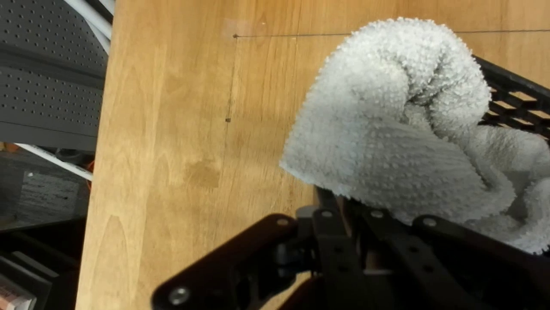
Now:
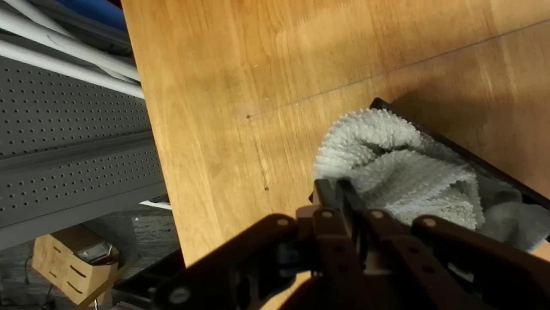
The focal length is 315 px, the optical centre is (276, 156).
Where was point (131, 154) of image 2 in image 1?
[58, 89]
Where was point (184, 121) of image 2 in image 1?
[158, 20]
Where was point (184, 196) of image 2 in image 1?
[123, 105]
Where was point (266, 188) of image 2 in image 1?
[227, 120]
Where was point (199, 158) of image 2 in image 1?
[159, 66]
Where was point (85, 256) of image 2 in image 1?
out of view
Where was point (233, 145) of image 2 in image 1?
[207, 62]
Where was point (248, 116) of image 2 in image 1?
[235, 35]
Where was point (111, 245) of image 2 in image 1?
out of view
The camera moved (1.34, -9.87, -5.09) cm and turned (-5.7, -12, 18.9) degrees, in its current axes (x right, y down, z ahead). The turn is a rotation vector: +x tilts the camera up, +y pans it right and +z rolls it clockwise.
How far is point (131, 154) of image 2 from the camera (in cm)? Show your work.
In image 1: (58, 89)
Lens distortion: small
With the camera's turn undone = (58, 89) rotated by (5.7, 12, -18.9) degrees = (128, 123)
Shift in y = 123 - 154 = -31 px
Pixels from centre = 123 - 156 = -33 px
Depth = (focal length * move down - pixels from centre * move ahead) / shift = (315 * (-9.87) - (-33) * (-5.09)) / (-31) = (-3109.05 - 167.97) / (-31) = -3277.02 / (-31) = 105.7 cm
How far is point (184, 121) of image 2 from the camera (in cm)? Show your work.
In image 1: (158, 20)
Lens distortion: small
With the camera's turn undone = (158, 20) rotated by (5.7, 12, -18.9) degrees = (184, 27)
Shift in y = 27 - 121 = -94 px
Pixels from centre = 27 - 156 = -129 px
Depth = (focal length * move down - pixels from centre * move ahead) / shift = (315 * (-9.87) - (-129) * (-5.09)) / (-94) = (-3109.05 - 656.61) / (-94) = -3765.66 / (-94) = 40.1 cm
